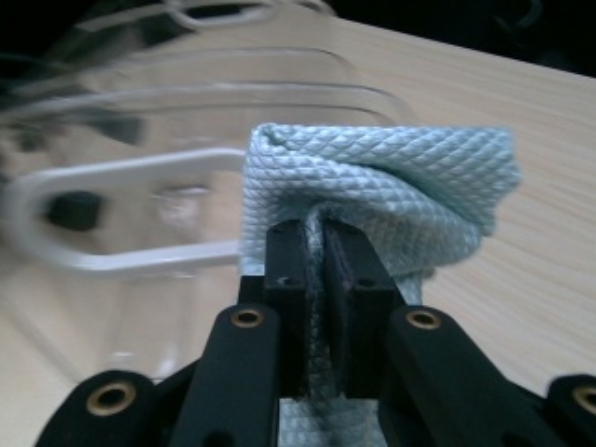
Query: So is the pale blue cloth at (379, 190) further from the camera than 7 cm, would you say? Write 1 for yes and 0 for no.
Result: 1
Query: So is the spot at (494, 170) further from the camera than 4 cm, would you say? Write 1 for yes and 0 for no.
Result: 1
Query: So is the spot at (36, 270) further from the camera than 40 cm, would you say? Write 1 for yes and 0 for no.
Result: 0
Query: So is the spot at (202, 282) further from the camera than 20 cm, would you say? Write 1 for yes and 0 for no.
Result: 1
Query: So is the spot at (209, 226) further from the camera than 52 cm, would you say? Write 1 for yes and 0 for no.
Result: 0
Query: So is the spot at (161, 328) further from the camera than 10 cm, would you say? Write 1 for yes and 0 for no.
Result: 1
